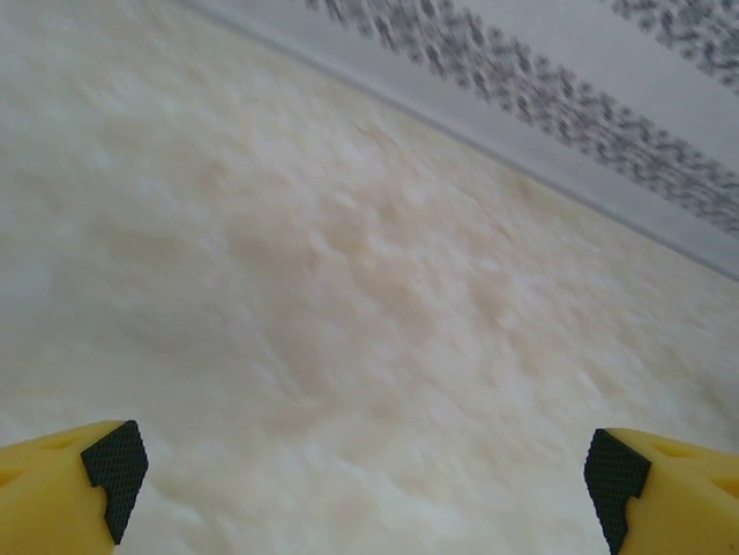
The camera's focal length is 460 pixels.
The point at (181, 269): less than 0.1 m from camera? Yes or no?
No
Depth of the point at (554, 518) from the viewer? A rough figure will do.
Approximately 0.30 m.
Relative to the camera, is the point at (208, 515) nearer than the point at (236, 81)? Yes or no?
Yes
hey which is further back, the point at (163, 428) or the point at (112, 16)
The point at (112, 16).
